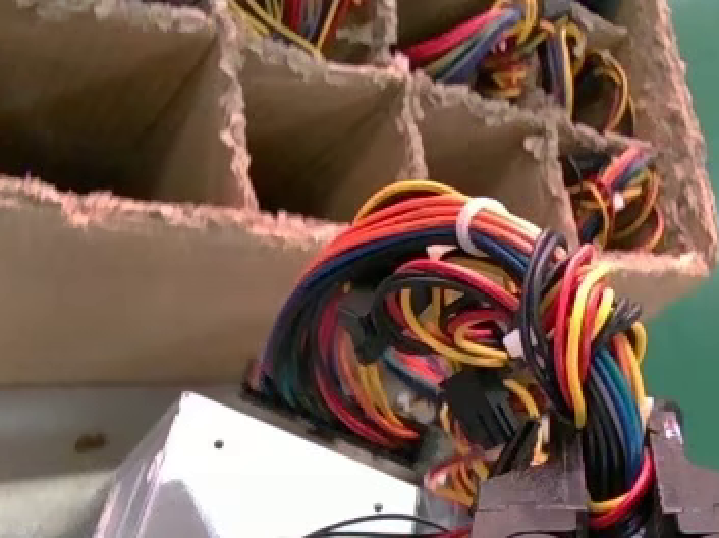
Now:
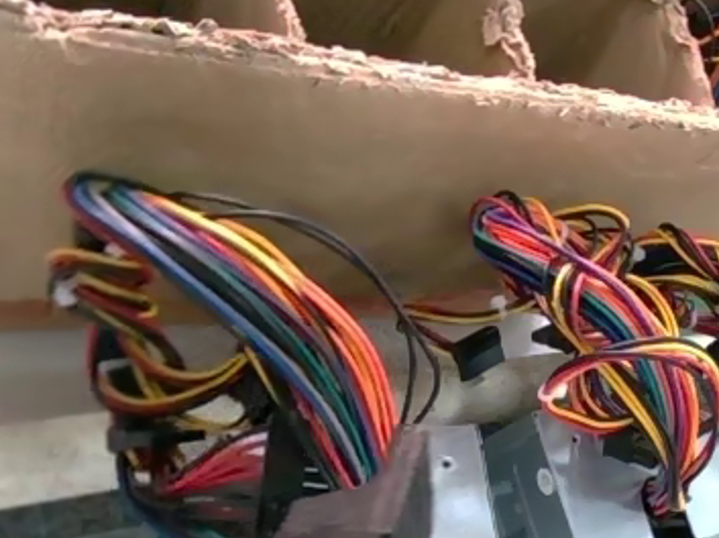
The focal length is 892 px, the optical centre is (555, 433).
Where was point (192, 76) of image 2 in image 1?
[175, 246]
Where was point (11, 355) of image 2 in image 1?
out of view
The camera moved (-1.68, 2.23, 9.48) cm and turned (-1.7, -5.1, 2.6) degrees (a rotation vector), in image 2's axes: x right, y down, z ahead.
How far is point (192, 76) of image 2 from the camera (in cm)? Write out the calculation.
In image 1: (175, 246)
Lens distortion: small
Without the rotation = (175, 246) rotated by (1.7, 5.1, -2.6) degrees = (255, 240)
Disparity in y = 240 - 76 = 164 px
Pixels from centre = 240 - 433 = -193 px
Depth = (focal length * move down - pixels from centre * move ahead) / disparity = (892 * 2.23 - (-193) * 9.48) / 164 = (1989.16 - (-1829.64)) / 164 = 3818.8 / 164 = 23.3 cm
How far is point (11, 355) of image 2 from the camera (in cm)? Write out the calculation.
In image 1: out of view, so can't triangulate
Depth ~ 41.8 cm
